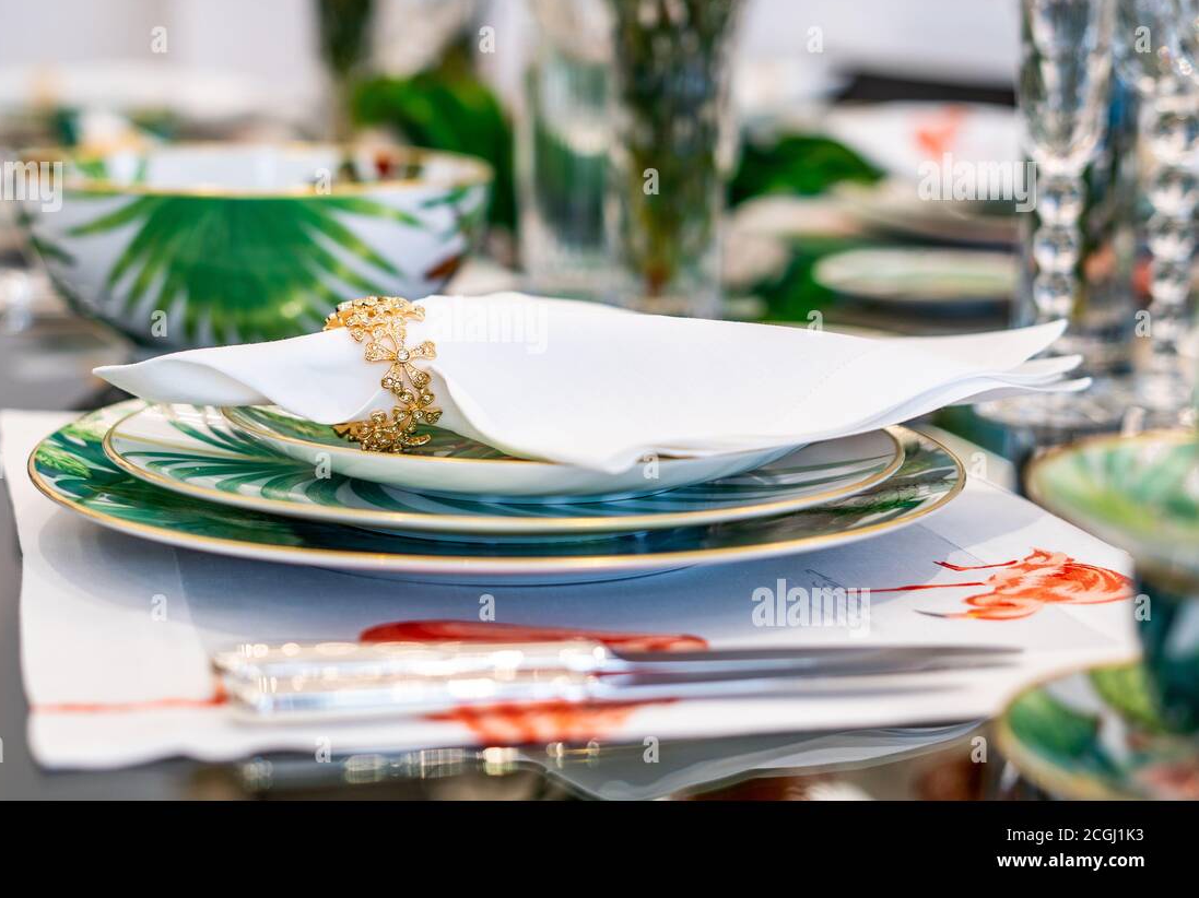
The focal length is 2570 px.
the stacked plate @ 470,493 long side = 0.274 metres.
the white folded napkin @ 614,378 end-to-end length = 0.304 metres.
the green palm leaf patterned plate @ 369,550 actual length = 0.266 metres.
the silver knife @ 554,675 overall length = 0.208 metres.
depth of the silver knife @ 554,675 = 0.676 metres.
